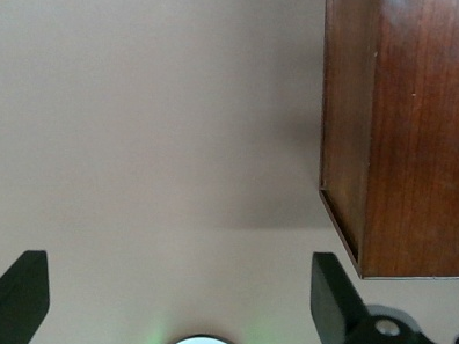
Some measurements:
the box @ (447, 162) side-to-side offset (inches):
right by 9.4
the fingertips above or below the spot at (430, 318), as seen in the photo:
above
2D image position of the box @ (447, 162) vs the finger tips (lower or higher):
higher
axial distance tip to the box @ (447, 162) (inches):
10.2
